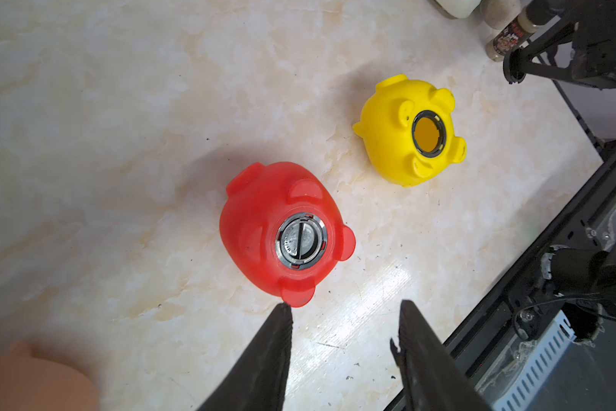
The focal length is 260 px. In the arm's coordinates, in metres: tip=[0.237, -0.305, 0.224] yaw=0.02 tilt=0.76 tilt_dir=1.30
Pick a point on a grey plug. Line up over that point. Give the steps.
Grey plug: at (300, 244)
Spot straight below the gripper: (302, 277)
Error right in the image ≈ -0.004 m
Error up in the image ≈ 0.024 m
Image right, in the arm's axes = (cos(yaw), sin(yaw)) = (cos(0.02), sin(0.02)) = (1.000, 0.020)
Image up, in the arm's axes = (-sin(yaw), cos(yaw)) = (-0.020, 1.000)
Move = error right × image right + error up × image up = -0.004 × (1.000, 0.020) + 0.024 × (-0.020, 1.000) = (-0.004, 0.024) m
Target = tip + move = (0.237, -0.305) + (-0.004, 0.024) = (0.233, -0.281) m
Distance to move = √((-0.004)² + 0.024²) = 0.024 m
Lined up to begin with (within 0.02 m)? 0.024 ≥ 0.02, so no
